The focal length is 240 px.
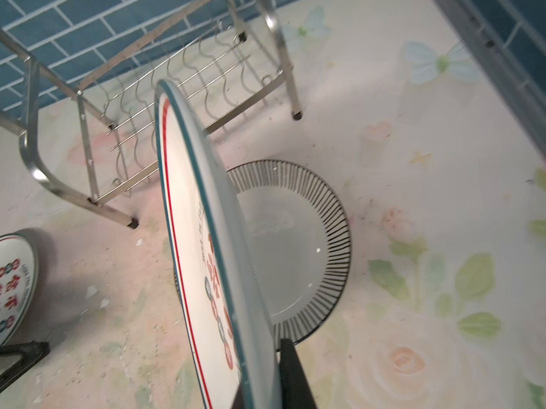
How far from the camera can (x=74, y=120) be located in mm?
535

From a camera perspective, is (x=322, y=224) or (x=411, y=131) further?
(x=411, y=131)

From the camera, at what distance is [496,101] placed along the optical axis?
1.062 ft

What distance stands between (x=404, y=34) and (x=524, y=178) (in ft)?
0.888

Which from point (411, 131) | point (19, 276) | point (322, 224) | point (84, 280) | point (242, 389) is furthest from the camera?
point (19, 276)

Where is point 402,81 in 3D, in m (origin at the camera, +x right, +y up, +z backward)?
(0.195, 0.172, -0.368)

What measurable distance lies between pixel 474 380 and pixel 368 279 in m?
0.122

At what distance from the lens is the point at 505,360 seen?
0.225 meters

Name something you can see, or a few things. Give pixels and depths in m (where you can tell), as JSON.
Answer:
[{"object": "red-lettered plate", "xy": [196, 220]}, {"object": "black-striped plate", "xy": [295, 242], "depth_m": 0.285}, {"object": "dish rack", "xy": [72, 103]}]

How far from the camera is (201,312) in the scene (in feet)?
0.610

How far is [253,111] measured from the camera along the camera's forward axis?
413mm

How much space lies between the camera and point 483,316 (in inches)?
9.50

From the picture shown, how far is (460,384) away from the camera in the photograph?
0.740ft

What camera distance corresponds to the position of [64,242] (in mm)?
405

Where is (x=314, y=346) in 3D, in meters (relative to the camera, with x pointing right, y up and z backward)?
(0.046, -0.148, -0.261)

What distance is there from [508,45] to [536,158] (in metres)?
0.194

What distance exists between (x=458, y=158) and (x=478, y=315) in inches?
6.81

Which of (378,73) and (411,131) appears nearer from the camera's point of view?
(411,131)
